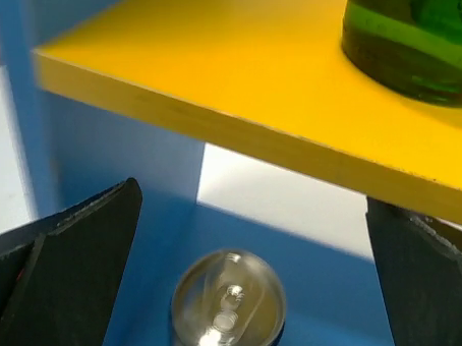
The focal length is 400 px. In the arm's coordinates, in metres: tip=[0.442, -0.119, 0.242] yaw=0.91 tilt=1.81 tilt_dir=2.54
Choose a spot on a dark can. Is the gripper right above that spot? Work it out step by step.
Dark can: pixel (227, 306)
Going straight down, the gripper lands at: (252, 192)
Offset right in the image ~ 0.004 m
Offset up in the image ~ -0.006 m
Image right, in the arm's axes = (cos(yaw), sin(yaw)) = (cos(0.91), sin(0.91)) = (0.614, 0.790)
Image up, in the arm's axes = (-sin(yaw), cos(yaw)) = (-0.790, 0.614)
Move = offset right * image right + offset up * image up = 0.004 * (0.614, 0.790) + (-0.006) * (-0.790, 0.614) = (0.007, -0.001) m
Target = tip + move = (0.442, -0.119) + (0.007, -0.001) = (0.449, -0.120) m
Distance to move = sqrt(0.007**2 + (-0.001)**2) = 0.007 m
Lined up (within 0.02 m)? 0.007 < 0.02, so yes
